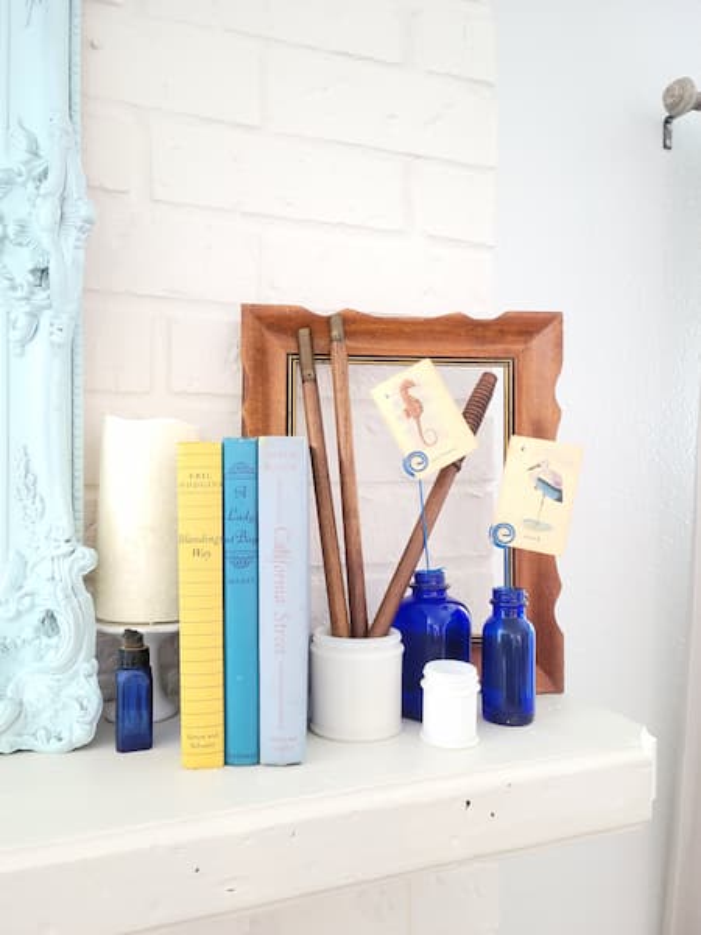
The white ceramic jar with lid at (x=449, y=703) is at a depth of 82.7 cm.
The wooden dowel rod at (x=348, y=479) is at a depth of 87.6 cm.
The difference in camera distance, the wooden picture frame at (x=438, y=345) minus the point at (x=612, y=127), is -20.2 cm.
